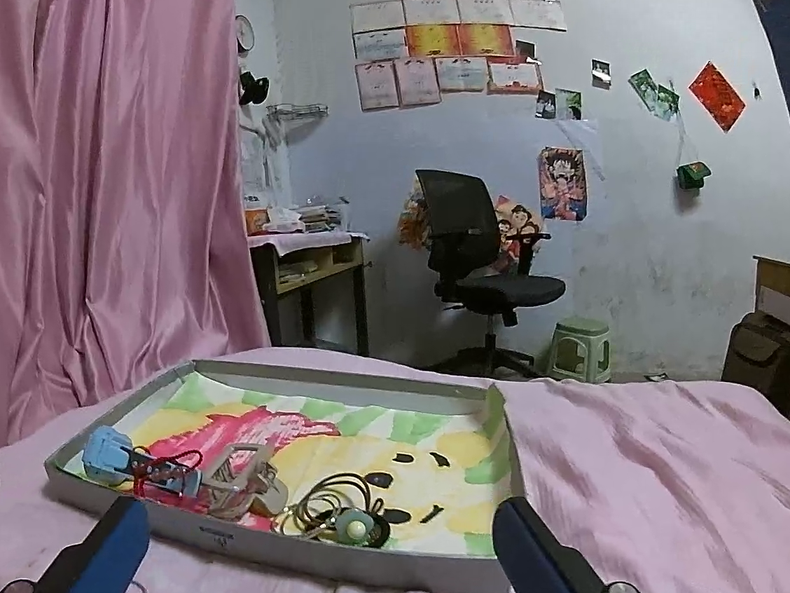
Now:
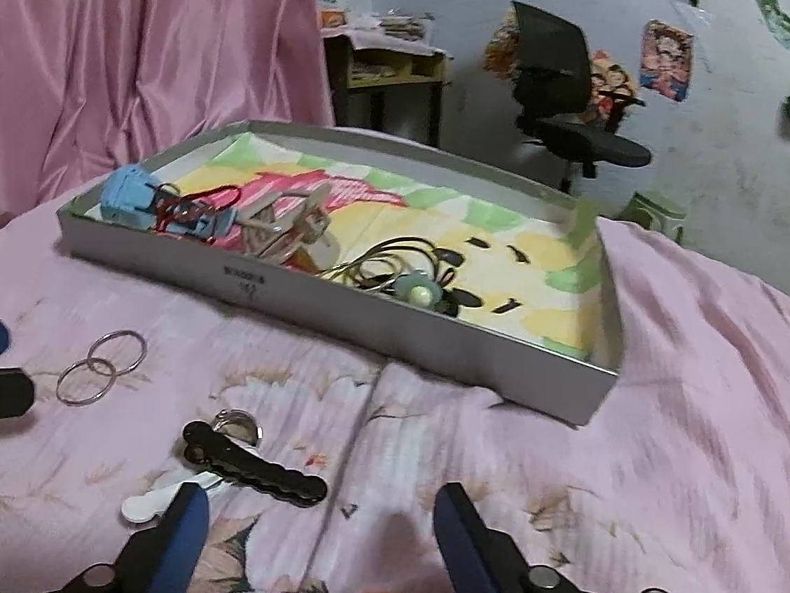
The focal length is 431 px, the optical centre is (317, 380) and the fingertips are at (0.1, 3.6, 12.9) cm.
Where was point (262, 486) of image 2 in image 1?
out of view
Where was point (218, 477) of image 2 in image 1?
out of view
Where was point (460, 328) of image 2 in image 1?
[391, 557]
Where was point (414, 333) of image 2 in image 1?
[356, 564]
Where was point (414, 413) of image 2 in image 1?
out of view
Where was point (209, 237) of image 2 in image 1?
[179, 492]
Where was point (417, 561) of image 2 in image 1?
out of view
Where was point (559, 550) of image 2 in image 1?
out of view
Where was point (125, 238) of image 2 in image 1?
[110, 497]
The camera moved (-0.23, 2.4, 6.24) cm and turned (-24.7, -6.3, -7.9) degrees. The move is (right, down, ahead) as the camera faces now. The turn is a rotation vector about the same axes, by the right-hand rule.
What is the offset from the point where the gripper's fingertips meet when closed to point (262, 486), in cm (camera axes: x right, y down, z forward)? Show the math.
Same point in image 1: out of view, so can't triangulate
Estimated depth ≈ 14.4 cm
Right of the camera = (x − centre x) × depth ÷ focal length = (262 − 317) × 14.4 ÷ 431 = -1.8 cm
Down from the camera = (y − centre y) × depth ÷ focal length = (486 − 380) × 14.4 ÷ 431 = 3.5 cm
Offset = (right, down, depth) − fingertips = (-1.8, 3.5, 14.4) − (0.1, 3.6, 12.9) = (-1.9, -0.1, 1.5) cm
Between the fingers? maybe
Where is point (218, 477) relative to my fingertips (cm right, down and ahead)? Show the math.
Same point in image 1: out of view, so can't triangulate
Estimated depth ≈ 14.6 cm
Right of the camera ≈ -3.5 cm
Down from the camera ≈ 3.4 cm
Offset = (right, down, depth) − fingertips = (-3.5, 3.4, 14.6) − (0.1, 3.6, 12.9) = (-3.6, -0.2, 1.7) cm
Between the fingers? no
